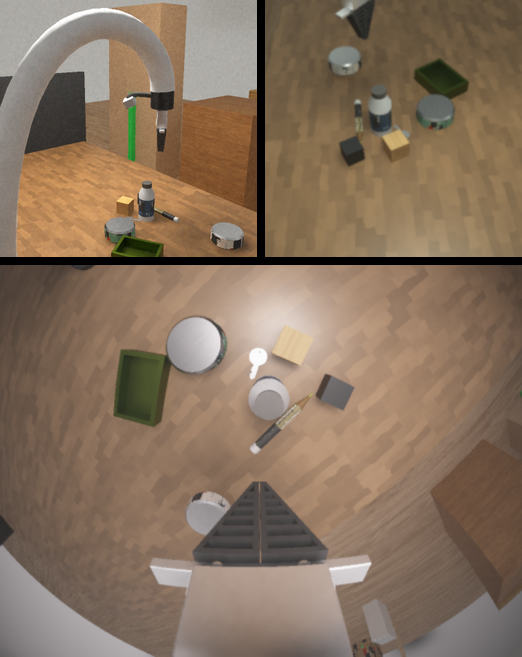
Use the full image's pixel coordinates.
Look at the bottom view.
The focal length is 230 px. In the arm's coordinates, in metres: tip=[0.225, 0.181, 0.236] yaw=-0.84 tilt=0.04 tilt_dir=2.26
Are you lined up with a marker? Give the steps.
Marker: at (279, 424)
Going straight down, the gripper lands at: (263, 414)
Error right in the image ≈ 0.023 m
Error up in the image ≈ -0.013 m
Image right, in the arm's axes = (cos(yaw), sin(yaw)) = (cos(-0.84), sin(-0.84)) = (0.667, -0.745)
Image up, in the arm's axes = (-sin(yaw), cos(yaw)) = (0.745, 0.667)
Move = error right × image right + error up × image up = 0.023 × (0.667, -0.745) + (-0.013) × (0.745, 0.667) = (0.006, -0.026) m
Target = tip + move = (0.225, 0.181) + (0.006, -0.026) = (0.231, 0.155) m
Distance to move = √(0.006² + (-0.026)²) = 0.027 m
Lined up (within 0.02 m)? 0.027 ≥ 0.02, so no
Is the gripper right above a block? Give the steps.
Block: at (334, 392)
Going straight down, the gripper lands at: (263, 414)
Error right in the image ≈ 0.098 m
Error up in the image ≈ 0.042 m
Image right, in the arm's axes = (cos(yaw), sin(yaw)) = (cos(-0.84), sin(-0.84)) = (0.667, -0.745)
Image up, in the arm's axes = (-sin(yaw), cos(yaw)) = (0.745, 0.667)
Move = error right × image right + error up × image up = 0.098 × (0.667, -0.745) + 0.042 × (0.745, 0.667) = (0.097, -0.045) m
Target = tip + move = (0.225, 0.181) + (0.097, -0.045) = (0.322, 0.136) m
Distance to move = √(0.097² + (-0.045)²) = 0.107 m
Lined up (within 0.02 m)? 0.107 ≥ 0.02, so no
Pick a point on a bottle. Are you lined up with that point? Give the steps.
Bottle: at (268, 399)
Going straight down, the gripper lands at: (263, 414)
Error right in the image ≈ 0.006 m
Error up in the image ≈ 0.043 m
Image right, in the arm's axes = (cos(yaw), sin(yaw)) = (cos(-0.84), sin(-0.84)) = (0.667, -0.745)
Image up, in the arm's axes = (-sin(yaw), cos(yaw)) = (0.745, 0.667)
Move = error right × image right + error up × image up = 0.006 × (0.667, -0.745) + 0.043 × (0.745, 0.667) = (0.036, 0.024) m
Target = tip + move = (0.225, 0.181) + (0.036, 0.024) = (0.261, 0.205) m
Distance to move = √(0.036² + 0.024²) = 0.043 m
Lined up (within 0.02 m)? 0.043 ≥ 0.02, so no
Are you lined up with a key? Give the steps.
Key: at (257, 360)
Going straight down, the gripper lands at: (263, 414)
Error right in the image ≈ -0.009 m
Error up in the image ≈ 0.082 m
Image right, in the arm's axes = (cos(yaw), sin(yaw)) = (cos(-0.84), sin(-0.84)) = (0.667, -0.745)
Image up, in the arm's axes = (-sin(yaw), cos(yaw)) = (0.745, 0.667)
Move = error right × image right + error up × image up = -0.009 × (0.667, -0.745) + 0.082 × (0.745, 0.667) = (0.055, 0.061) m
Target = tip + move = (0.225, 0.181) + (0.055, 0.061) = (0.280, 0.242) m
Distance to move = √(0.055² + 0.061²) = 0.082 m
Lined up (within 0.02 m)? 0.082 ≥ 0.02, so no
